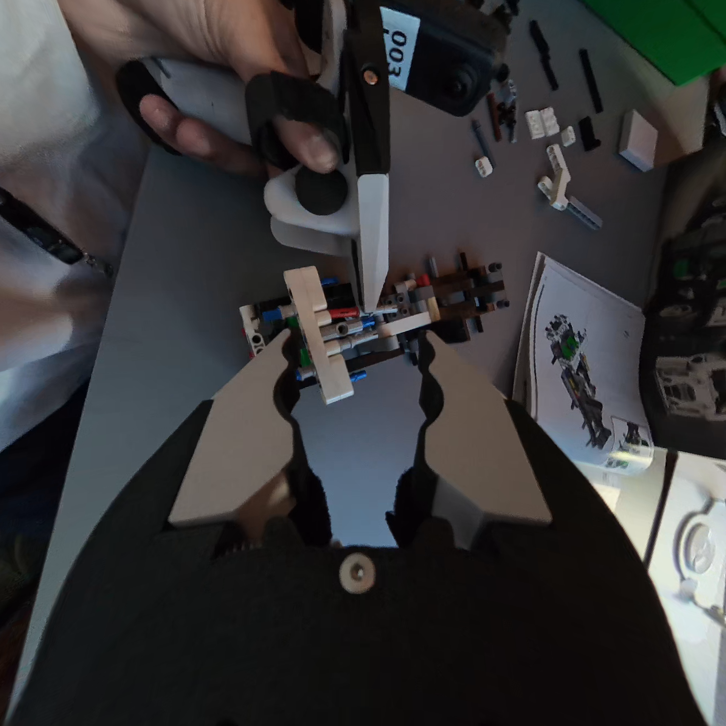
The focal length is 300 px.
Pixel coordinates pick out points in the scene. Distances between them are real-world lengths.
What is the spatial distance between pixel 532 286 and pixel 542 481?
11.04 inches

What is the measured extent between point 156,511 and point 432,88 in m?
0.257

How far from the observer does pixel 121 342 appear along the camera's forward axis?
0.584 ft

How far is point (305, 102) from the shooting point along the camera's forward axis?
4.96 inches

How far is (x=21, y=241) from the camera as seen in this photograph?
0.154m

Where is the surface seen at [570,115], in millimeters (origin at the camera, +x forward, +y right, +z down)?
(317, 215, -258)

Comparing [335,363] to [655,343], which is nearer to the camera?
[335,363]

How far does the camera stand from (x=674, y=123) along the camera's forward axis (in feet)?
1.262

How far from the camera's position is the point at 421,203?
253 mm

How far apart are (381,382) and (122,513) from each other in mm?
189

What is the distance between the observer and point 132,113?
0.506 feet

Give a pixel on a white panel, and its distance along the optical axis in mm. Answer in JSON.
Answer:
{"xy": [315, 335], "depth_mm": 156}

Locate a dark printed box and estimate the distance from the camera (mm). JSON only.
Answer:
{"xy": [699, 334], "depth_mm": 313}

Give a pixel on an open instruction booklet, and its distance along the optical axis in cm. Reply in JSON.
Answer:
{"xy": [581, 353], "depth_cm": 31.3}

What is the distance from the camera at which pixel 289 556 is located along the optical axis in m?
0.052

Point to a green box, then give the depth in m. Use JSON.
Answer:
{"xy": [648, 35], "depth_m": 0.338}

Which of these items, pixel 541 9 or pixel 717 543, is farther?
pixel 717 543

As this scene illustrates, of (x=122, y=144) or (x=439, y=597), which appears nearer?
(x=439, y=597)

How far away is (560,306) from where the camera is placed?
308 millimetres

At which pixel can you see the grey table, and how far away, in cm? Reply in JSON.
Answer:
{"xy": [188, 275], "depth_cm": 19.1}

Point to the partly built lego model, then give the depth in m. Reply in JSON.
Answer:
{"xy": [452, 294], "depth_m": 0.235}

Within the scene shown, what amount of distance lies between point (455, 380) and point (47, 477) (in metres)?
0.399

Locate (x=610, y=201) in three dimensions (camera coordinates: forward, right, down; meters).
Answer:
(0.340, 0.276, -0.180)
